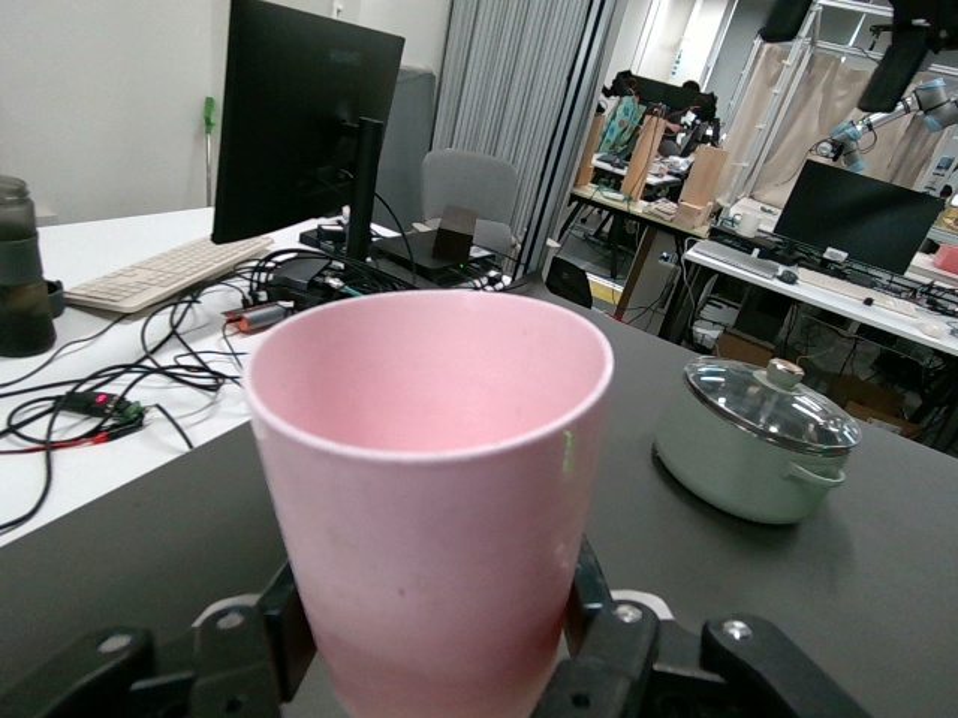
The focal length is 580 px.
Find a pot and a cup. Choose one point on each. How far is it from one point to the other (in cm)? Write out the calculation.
Pot: pixel (750, 440), depth ≈ 71.4 cm
Cup: pixel (427, 422), depth ≈ 13.9 cm
Gap in the image plane ≈ 35.2 cm
Depth gap = 71.4 - 13.9 = 57.5 cm
Straight-line distance = √(gap in the image plane² + depth gap²) = √(35.2² + 57.5²) = 67.4 cm
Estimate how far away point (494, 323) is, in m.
0.132
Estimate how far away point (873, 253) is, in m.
2.310
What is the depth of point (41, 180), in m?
1.969
